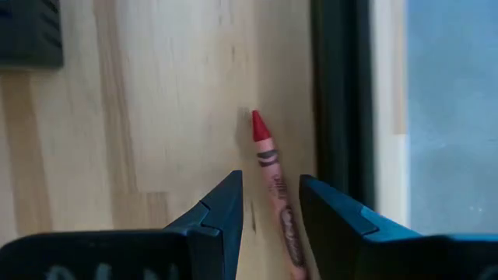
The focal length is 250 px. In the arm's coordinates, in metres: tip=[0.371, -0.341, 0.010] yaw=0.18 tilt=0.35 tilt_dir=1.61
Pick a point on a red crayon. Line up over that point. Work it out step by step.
Red crayon: at (270, 166)
Where the gripper would land: (276, 180)
Gap right in the image ≈ -0.003 m
Gap up in the image ≈ 0.007 m
Image right, in the arm's axes = (cos(yaw), sin(yaw)) = (cos(0.18), sin(0.18)) = (0.984, 0.179)
Image up, in the arm's axes = (-sin(yaw), cos(yaw)) = (-0.179, 0.984)
Move = gap right × image right + gap up × image up = -0.003 × (0.984, 0.179) + 0.007 × (-0.179, 0.984) = (-0.004, 0.006) m
Goal = tip + move = (0.371, -0.341) + (-0.004, 0.006) = (0.367, -0.335) m
Distance to move = √((-0.004)² + 0.006²) = 0.007 m
Lined up before the move (within 0.02 m)? 0.007 < 0.02, so yes
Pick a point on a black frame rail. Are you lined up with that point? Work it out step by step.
Black frame rail: at (340, 93)
Where the gripper would land: (276, 180)
Gap right in the image ≈ 0.026 m
Gap up in the image ≈ 0.039 m
Image right, in the arm's axes = (cos(yaw), sin(yaw)) = (cos(0.18), sin(0.18)) = (0.984, 0.179)
Image up, in the arm's axes = (-sin(yaw), cos(yaw)) = (-0.179, 0.984)
Move = gap right × image right + gap up × image up = 0.026 × (0.984, 0.179) + 0.039 × (-0.179, 0.984) = (0.019, 0.043) m
Goal = tip + move = (0.371, -0.341) + (0.019, 0.043) = (0.390, -0.298) m
Distance to move = √(0.019² + 0.043²) = 0.047 m
Lined up (within 0.02 m)? 0.047 ≥ 0.02, so no
